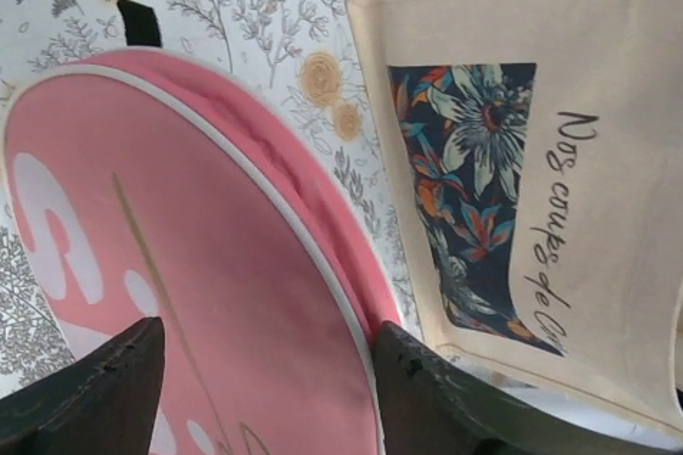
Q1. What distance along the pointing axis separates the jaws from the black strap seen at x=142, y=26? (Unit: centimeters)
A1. The black strap seen at x=142, y=26 is 24.3 centimeters ahead.

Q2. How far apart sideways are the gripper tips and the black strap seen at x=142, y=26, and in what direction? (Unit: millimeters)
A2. It comes to 79 millimeters left.

